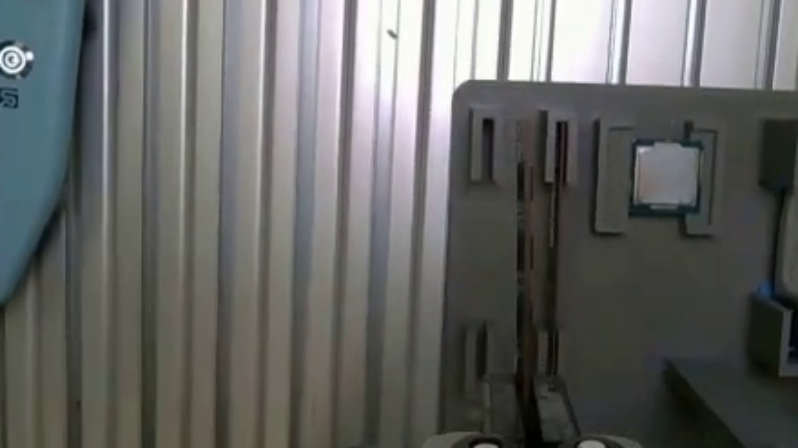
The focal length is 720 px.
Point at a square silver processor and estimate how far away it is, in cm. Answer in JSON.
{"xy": [668, 167], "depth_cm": 35.5}
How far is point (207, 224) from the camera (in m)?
0.372
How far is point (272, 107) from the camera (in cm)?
36.6
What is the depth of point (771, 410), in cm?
30.9
